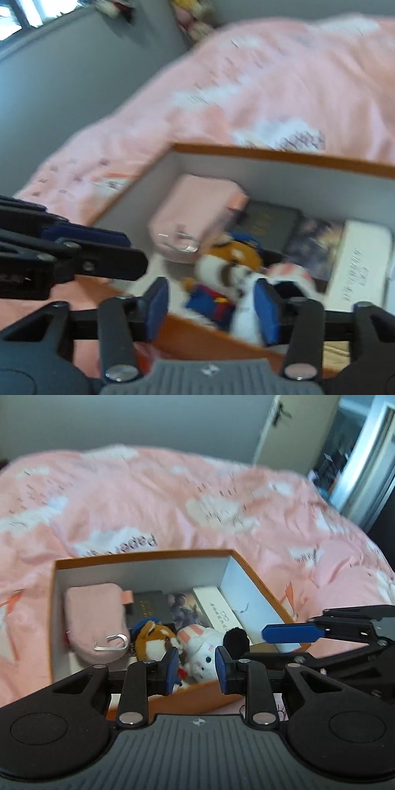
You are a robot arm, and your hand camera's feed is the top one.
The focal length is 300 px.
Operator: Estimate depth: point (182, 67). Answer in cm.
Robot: 89.9
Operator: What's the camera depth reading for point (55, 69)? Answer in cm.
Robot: 135.5
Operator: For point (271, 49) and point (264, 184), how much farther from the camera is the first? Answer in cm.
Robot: 43.4
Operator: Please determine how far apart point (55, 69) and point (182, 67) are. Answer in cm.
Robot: 86.8
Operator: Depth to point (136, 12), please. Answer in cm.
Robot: 166.5
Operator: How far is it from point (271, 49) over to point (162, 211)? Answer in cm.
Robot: 67.3
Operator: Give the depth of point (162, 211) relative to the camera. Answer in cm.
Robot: 37.1
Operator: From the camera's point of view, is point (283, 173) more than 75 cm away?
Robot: no
